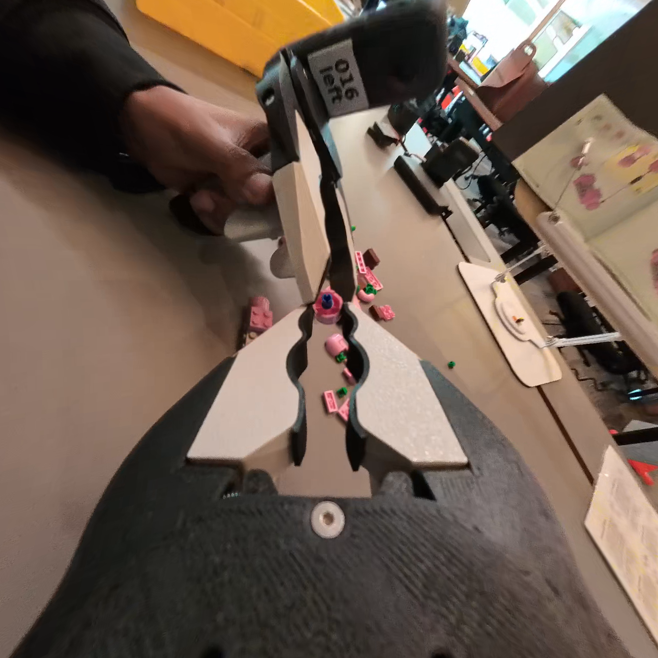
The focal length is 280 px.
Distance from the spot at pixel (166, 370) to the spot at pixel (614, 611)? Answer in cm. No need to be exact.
47 cm.
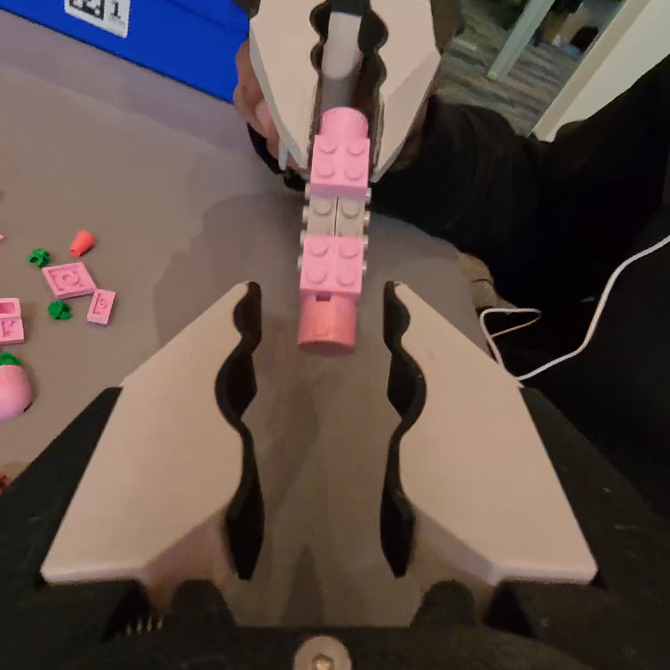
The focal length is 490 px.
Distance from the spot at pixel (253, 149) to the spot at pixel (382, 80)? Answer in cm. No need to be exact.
20 cm.
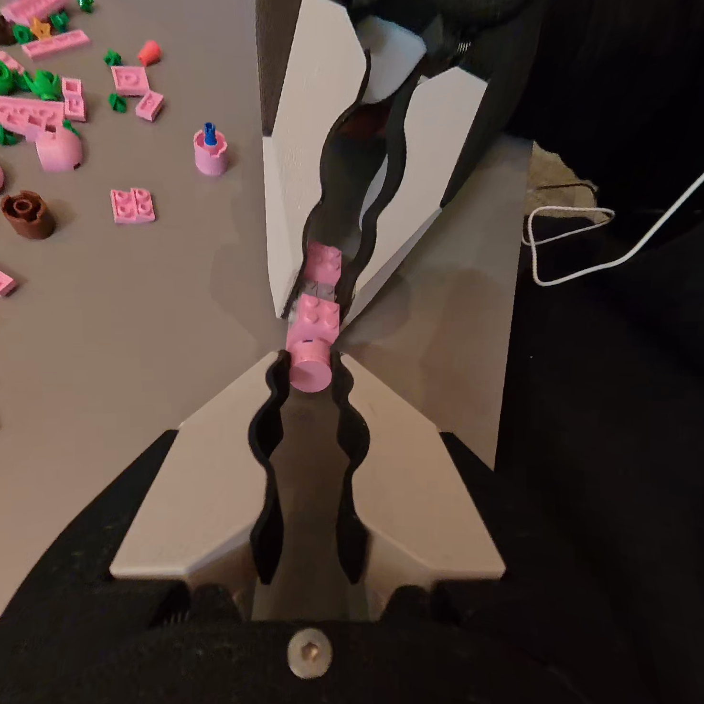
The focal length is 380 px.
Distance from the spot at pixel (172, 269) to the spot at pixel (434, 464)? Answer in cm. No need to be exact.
15 cm.
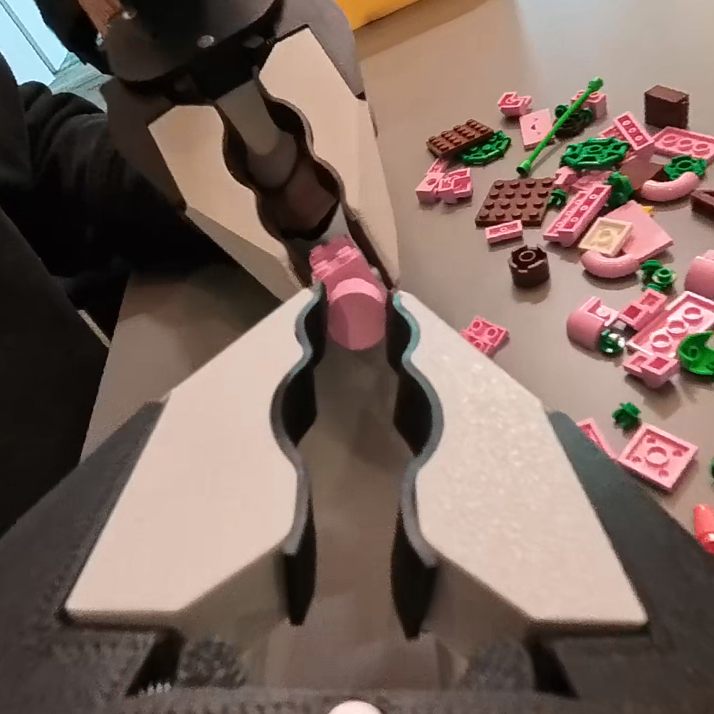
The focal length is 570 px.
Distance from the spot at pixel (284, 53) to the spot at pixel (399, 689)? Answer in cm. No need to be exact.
21 cm.
